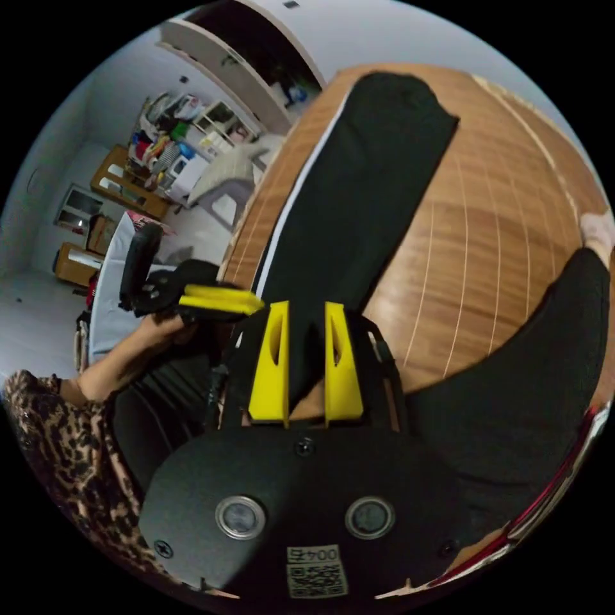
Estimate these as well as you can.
Question: How far back from the lens is the point at (234, 189), in centimetres?
Answer: 106.1 centimeters.

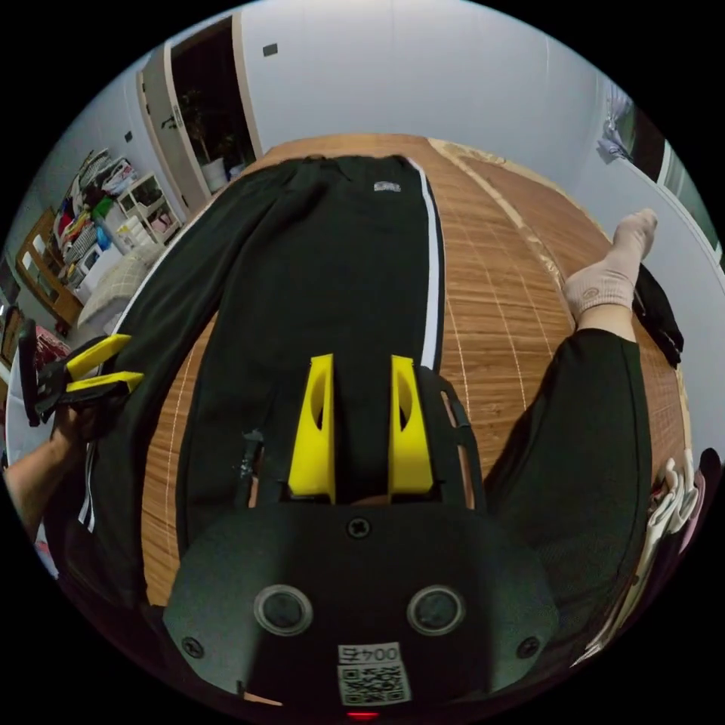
Question: How far back from the lens is the point at (233, 439), in centimetres?
Answer: 21.4 centimeters.

